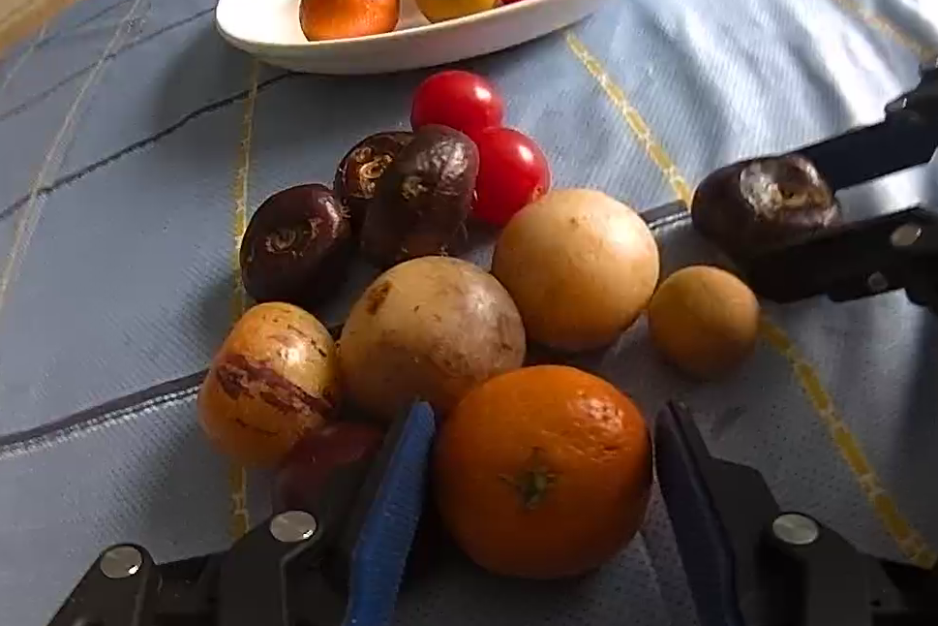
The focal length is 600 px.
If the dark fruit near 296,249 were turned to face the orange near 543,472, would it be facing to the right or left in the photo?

right

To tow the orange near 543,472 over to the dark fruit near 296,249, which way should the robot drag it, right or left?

left

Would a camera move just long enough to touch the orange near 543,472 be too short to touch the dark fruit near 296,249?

yes

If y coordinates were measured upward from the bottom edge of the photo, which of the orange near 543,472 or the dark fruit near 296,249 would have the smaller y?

the orange

